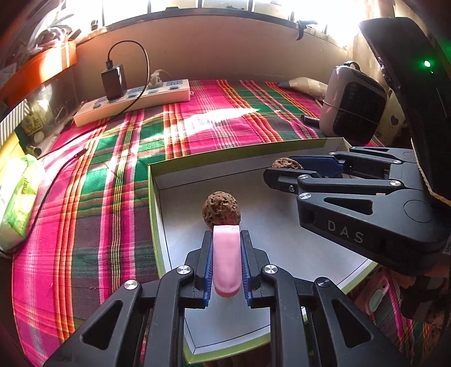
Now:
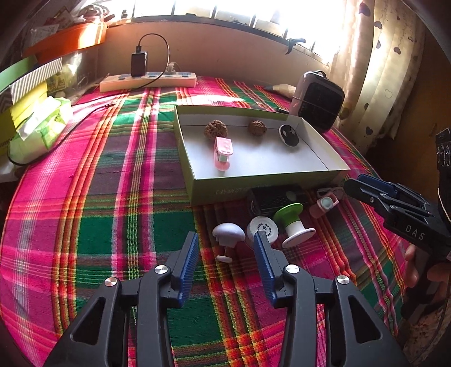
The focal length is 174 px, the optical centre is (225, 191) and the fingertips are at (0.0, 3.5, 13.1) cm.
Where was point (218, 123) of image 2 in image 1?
[218, 199]
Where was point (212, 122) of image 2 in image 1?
[209, 200]
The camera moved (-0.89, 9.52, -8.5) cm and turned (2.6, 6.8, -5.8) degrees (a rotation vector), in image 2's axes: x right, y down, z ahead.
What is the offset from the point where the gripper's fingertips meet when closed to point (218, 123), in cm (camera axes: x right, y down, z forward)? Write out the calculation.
Match in image 1: (218, 199)
Lens distortion: small
Without the rotation = (218, 199) rotated by (-2.6, -6.8, 5.8) degrees = (196, 205)
Parallax in y = 205 - 123 = 82 px
Pixels from centre = 205 - 191 = 14 px
Depth = (focal length · move down - pixels from centre · move ahead) / parallax = (174 · 9.52 - 14 · (-8.5)) / 82 = (1656.48 - (-119)) / 82 = 1775.48 / 82 = 21.7 cm
Right of the camera ≈ -0.9 cm
Down from the camera ≈ -9.0 cm
From the fingertips = (right, down, depth) - fingertips = (-0.9, -9.0, 21.7) - (0.0, 3.5, 13.1) = (-0.9, -12.5, 8.6) cm
Between the fingers? no
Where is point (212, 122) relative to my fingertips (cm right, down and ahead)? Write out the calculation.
Match in image 1: (209, 200)
Lens distortion: small
Without the rotation = (209, 200) rotated by (-2.6, -6.8, 5.8) degrees = (187, 205)
Parallax in y = 205 - 122 = 83 px
Pixels from centre = 205 - 191 = 14 px
Depth = (focal length · move down - pixels from centre · move ahead) / parallax = (174 · 9.52 - 14 · (-8.5)) / 83 = (1656.48 - (-119)) / 83 = 1775.48 / 83 = 21.4 cm
Right of the camera ≈ -1.7 cm
Down from the camera ≈ -9.0 cm
From the fingertips = (right, down, depth) - fingertips = (-1.7, -9.0, 21.4) - (0.0, 3.5, 13.1) = (-1.7, -12.5, 8.3) cm
Between the fingers? no
